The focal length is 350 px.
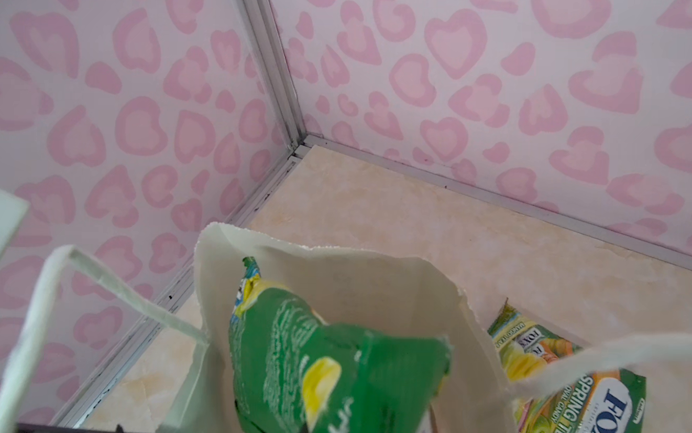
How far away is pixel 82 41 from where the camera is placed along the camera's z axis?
15.40 inches

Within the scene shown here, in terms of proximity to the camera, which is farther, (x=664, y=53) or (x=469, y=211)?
(x=469, y=211)

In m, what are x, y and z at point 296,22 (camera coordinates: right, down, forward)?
(-0.073, -0.265, 0.537)

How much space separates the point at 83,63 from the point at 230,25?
0.205m

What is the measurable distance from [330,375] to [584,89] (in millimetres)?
433

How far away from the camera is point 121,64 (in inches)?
16.85

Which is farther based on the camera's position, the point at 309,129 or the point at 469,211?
the point at 309,129

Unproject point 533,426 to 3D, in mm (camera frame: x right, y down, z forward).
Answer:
(179, 189, 322)

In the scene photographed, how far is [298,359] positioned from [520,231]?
1.496 ft

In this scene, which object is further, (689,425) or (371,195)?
(371,195)

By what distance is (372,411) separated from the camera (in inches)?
2.69

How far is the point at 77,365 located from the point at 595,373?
64.3cm

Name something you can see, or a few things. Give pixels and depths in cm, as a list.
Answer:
- green snack packet (325, 366): 8.1 cm
- metal corner post (261, 44): 56.8 cm

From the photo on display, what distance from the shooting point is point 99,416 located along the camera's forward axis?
0.419m

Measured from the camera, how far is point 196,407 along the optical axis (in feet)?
0.493

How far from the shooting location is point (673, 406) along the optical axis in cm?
33.3

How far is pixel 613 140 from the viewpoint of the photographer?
1.316ft

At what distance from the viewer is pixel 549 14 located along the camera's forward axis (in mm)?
360
